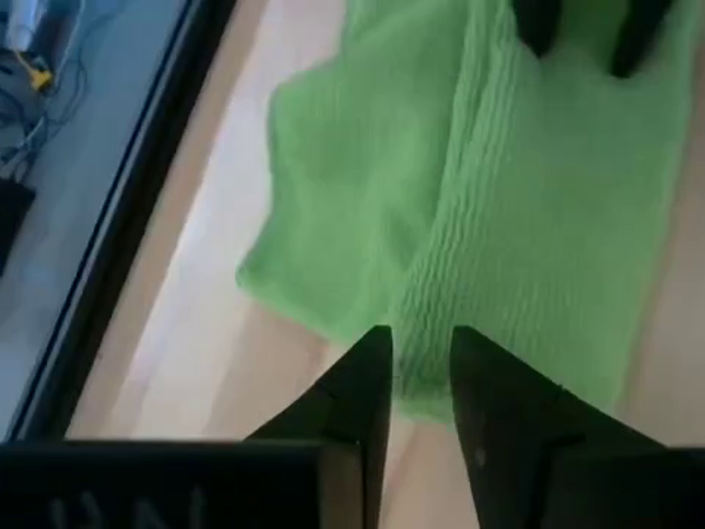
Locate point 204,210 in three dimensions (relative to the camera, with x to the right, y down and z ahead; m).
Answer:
(-0.073, -0.027, 0.242)

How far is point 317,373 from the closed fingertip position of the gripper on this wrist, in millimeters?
83

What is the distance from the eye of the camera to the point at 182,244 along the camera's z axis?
9.66 inches

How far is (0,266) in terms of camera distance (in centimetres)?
221.5

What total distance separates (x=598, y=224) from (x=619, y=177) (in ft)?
0.05

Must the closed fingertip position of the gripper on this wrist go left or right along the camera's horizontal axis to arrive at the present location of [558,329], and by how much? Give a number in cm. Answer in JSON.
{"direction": "right", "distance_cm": 4.0}

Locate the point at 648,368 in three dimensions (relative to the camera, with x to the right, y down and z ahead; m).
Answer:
(0.081, 0.028, 0.124)

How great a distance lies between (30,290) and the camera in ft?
6.67

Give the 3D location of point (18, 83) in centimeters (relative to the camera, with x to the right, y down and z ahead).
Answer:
(-161.4, -87.9, 238.5)

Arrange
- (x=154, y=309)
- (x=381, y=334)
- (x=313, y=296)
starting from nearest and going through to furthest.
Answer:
(x=381, y=334) → (x=313, y=296) → (x=154, y=309)

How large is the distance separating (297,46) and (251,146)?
0.05 metres

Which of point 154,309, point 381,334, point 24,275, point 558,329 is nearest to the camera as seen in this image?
point 381,334

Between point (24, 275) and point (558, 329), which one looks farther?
point (24, 275)

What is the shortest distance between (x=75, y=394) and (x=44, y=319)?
6.428 ft

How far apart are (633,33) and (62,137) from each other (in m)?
2.56

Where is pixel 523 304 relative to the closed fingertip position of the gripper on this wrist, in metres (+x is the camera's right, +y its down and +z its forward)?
(0.030, -0.009, 0.017)

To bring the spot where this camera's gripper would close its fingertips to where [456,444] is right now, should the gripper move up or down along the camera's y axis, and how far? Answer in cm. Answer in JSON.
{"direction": "down", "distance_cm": 3.7}

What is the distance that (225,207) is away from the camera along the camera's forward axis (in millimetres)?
235

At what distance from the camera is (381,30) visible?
199 millimetres

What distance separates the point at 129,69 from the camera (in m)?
2.05

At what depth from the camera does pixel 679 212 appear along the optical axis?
0.13 m

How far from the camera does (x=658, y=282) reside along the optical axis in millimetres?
127

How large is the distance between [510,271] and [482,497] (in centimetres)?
6.1

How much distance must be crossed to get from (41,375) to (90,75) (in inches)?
94.23

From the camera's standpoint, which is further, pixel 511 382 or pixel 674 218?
pixel 674 218

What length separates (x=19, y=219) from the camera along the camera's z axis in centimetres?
223.8

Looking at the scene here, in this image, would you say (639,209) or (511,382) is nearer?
(511,382)
